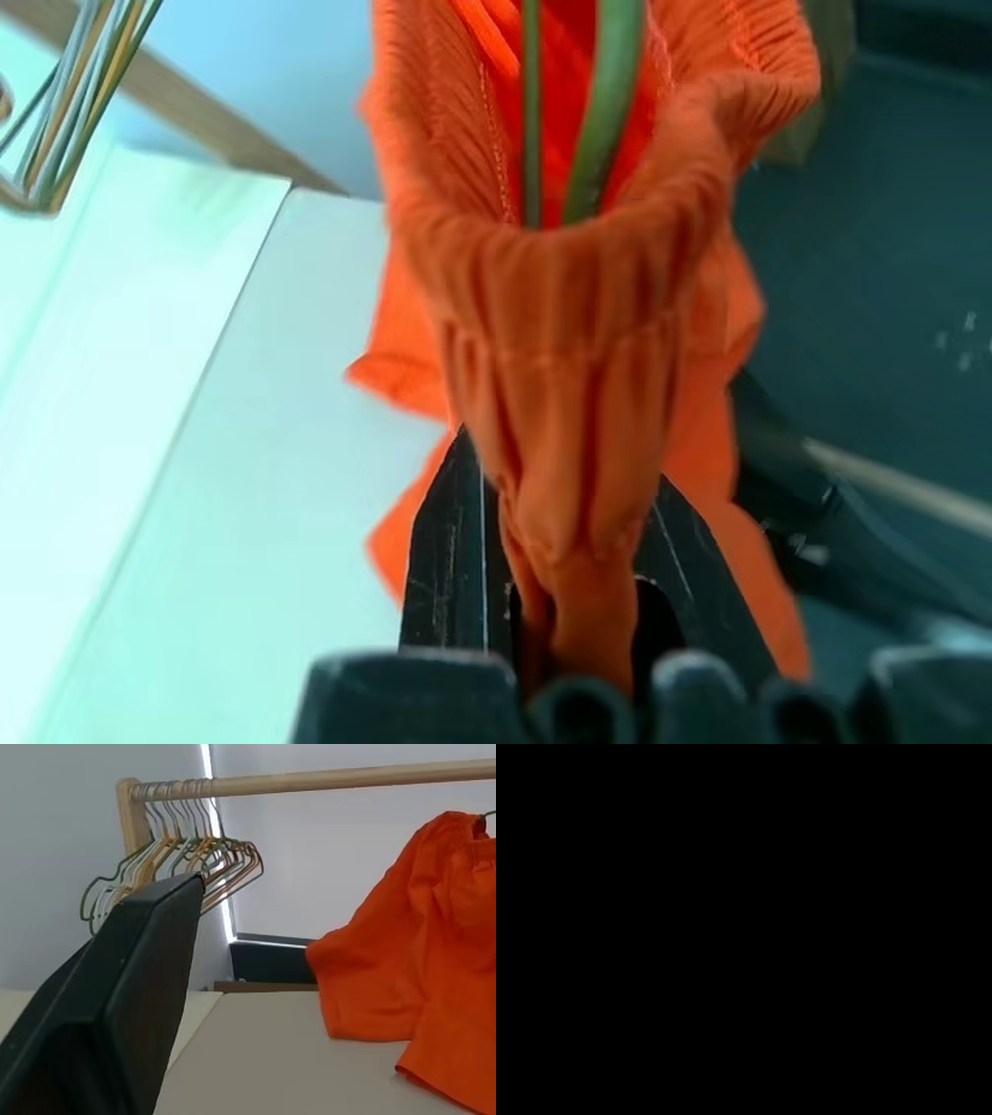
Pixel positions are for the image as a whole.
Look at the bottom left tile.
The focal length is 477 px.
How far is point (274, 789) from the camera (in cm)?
72.3
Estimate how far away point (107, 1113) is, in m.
0.068
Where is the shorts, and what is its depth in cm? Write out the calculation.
Position in the image: (449, 918)
Endpoints: (439, 816), (462, 1105)
Span in the image = sqrt((462 - 439)^2 + (1105 - 816)^2) = 290 px
Physical span: about 34.1 cm
Distance from the camera = focal length * physical span / span in the image = 477 * 34.1 / 290 = 56.1 cm
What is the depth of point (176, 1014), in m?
0.086
